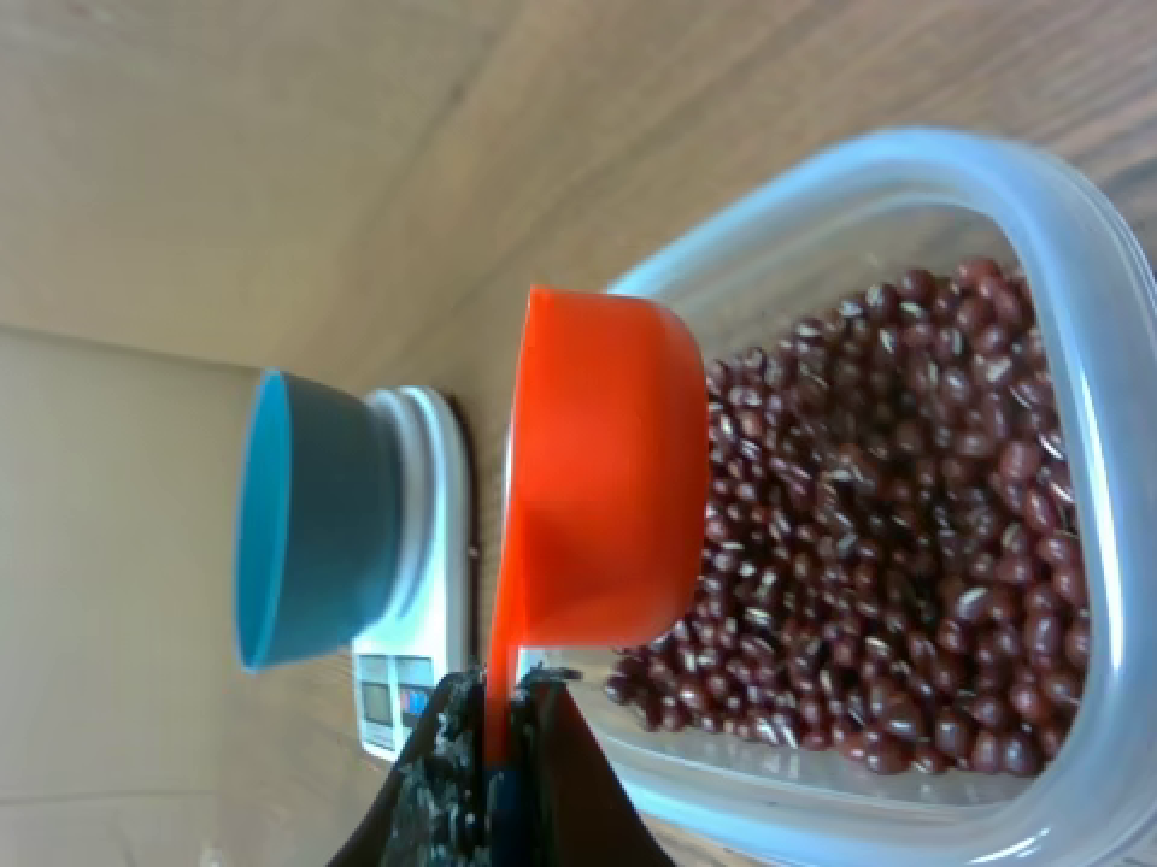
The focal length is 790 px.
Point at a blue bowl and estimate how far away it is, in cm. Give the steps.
Location: (319, 485)
Endpoints: (310, 655), (327, 388)
Size in the image = √((327 − 310)² + (655 − 388)²) = 268 px
Actual size ≈ 13.8 cm
Depth = focal length × actual size / size in the image = 790 × 13.8 / 268 = 40.7 cm
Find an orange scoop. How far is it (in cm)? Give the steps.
Location: (608, 434)
Endpoints: (506, 526), (701, 545)
Size in the image = √((701 − 506)² + (545 − 526)²) = 196 px
Actual size ≈ 2.9 cm
Depth = focal length × actual size / size in the image = 790 × 2.9 / 196 = 11.7 cm
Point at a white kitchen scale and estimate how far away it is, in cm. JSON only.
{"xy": [415, 641], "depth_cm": 42.2}
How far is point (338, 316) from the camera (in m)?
0.78
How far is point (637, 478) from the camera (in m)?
0.11
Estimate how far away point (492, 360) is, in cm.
43.6
